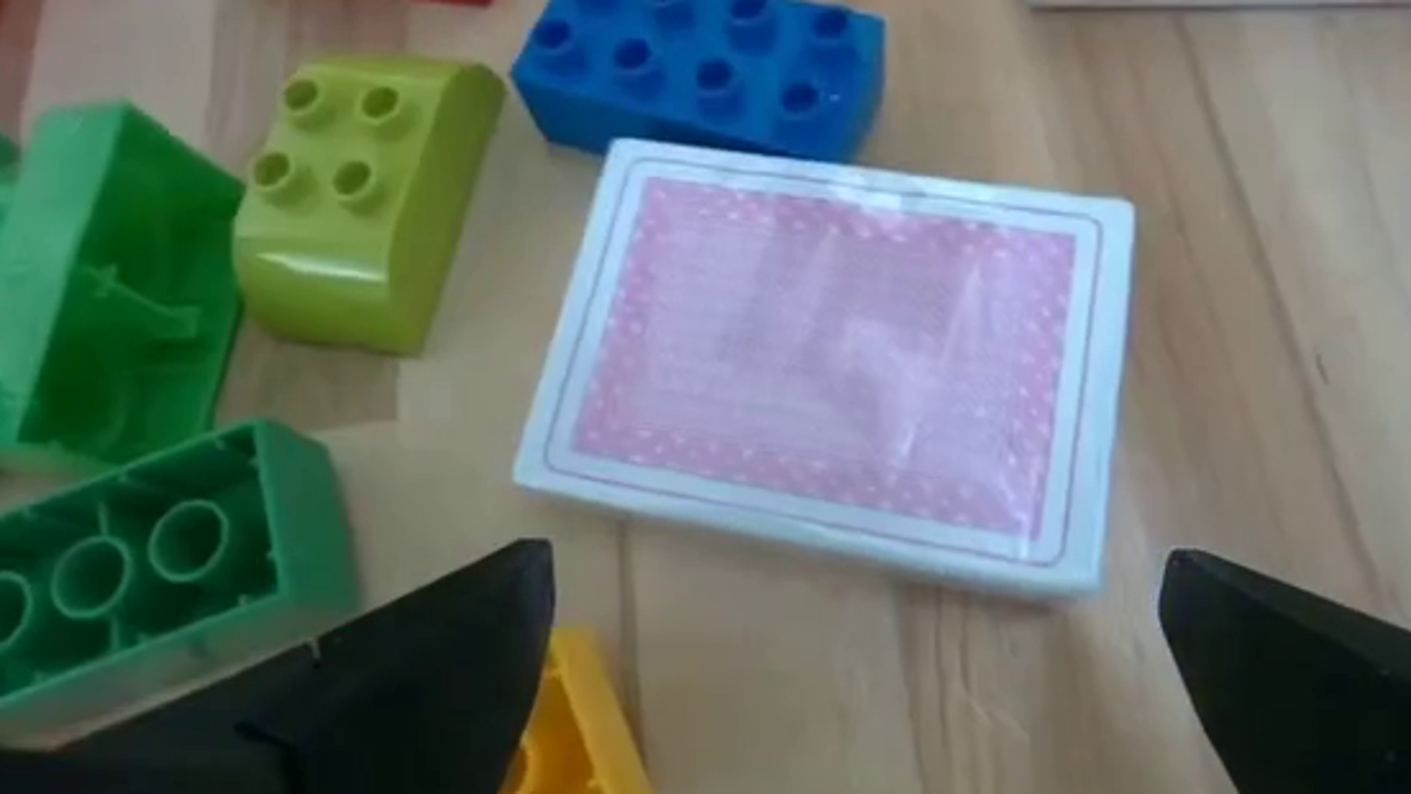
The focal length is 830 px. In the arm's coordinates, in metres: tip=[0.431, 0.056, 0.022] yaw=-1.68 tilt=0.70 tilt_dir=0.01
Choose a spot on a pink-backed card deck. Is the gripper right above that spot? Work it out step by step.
Pink-backed card deck: pixel (836, 393)
Where the gripper would land: (863, 609)
Error right in the image ~ -0.002 m
Error up in the image ~ 0.031 m
Image right, in the arm's axes = (cos(yaw), sin(yaw)) = (cos(-1.68), sin(-1.68)) = (-0.109, -0.994)
Image up, in the arm's axes = (-sin(yaw), cos(yaw)) = (0.994, -0.109)
Move = error right * image right + error up * image up = -0.002 * (-0.109, -0.994) + 0.031 * (0.994, -0.109) = (0.031, -0.001) m
New position = tip + move = (0.431, 0.056) + (0.031, -0.001) = (0.462, 0.055) m
Length of the move = sqrt(0.031**2 + (-0.001)**2) = 0.031 m
Lined up (within 0.02 m)? 0.031 >= 0.02, so no
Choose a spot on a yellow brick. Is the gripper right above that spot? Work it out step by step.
Yellow brick: pixel (559, 767)
Where the gripper would land: (863, 609)
Error right in the image ~ -0.044 m
Error up in the image ~ -0.024 m
Image right, in the arm's axes = (cos(yaw), sin(yaw)) = (cos(-1.68), sin(-1.68)) = (-0.109, -0.994)
Image up, in the arm's axes = (-sin(yaw), cos(yaw)) = (0.994, -0.109)
Move = error right * image right + error up * image up = -0.044 * (-0.109, -0.994) + (-0.024) * (0.994, -0.109) = (-0.019, 0.046) m
New position = tip + move = (0.431, 0.056) + (-0.019, 0.046) = (0.412, 0.102) m
Length of the move = sqrt((-0.019)**2 + 0.046**2) = 0.050 m
Lined up (within 0.02 m)? 0.050 >= 0.02, so no
